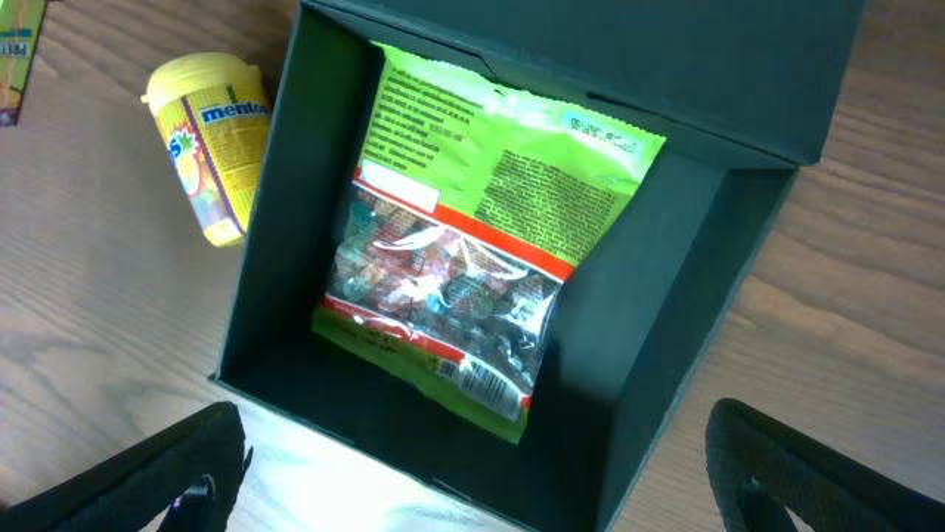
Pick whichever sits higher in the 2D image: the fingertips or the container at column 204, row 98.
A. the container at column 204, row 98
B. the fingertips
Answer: A
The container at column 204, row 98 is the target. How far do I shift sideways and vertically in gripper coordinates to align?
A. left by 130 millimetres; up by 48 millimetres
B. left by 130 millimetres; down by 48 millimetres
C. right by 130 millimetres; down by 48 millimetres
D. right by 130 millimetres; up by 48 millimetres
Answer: A
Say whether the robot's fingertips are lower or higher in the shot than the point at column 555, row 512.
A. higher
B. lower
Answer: A
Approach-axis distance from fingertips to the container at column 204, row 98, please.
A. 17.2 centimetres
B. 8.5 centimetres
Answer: A
